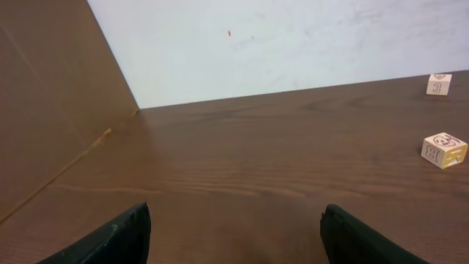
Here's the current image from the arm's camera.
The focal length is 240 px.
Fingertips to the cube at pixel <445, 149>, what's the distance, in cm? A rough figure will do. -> 31 centimetres
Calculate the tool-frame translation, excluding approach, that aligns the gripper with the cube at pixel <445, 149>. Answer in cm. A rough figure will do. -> right 25 centimetres; down 7 centimetres
